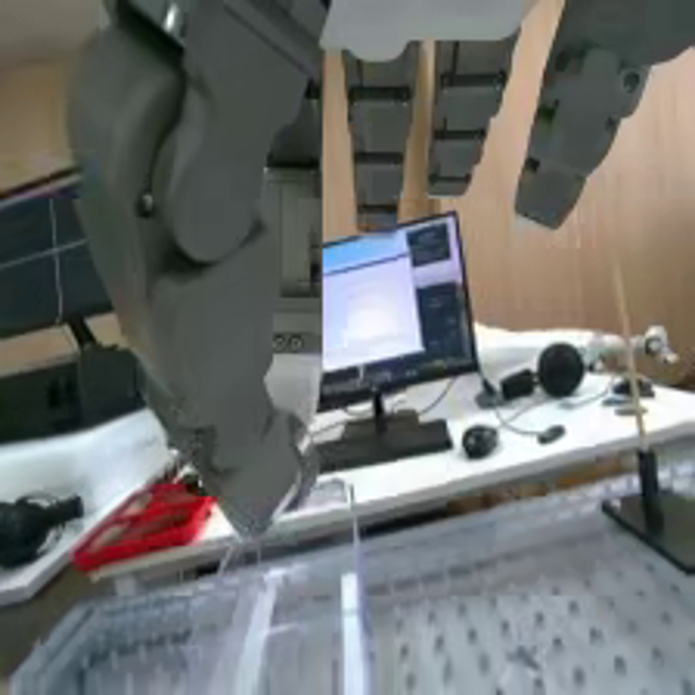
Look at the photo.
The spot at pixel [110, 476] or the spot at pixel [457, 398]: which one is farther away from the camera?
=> The spot at pixel [457, 398] is more distant.
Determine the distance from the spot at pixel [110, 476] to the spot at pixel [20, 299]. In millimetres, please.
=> Somewhere around 495 mm.
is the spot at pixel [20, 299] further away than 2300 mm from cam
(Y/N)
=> N
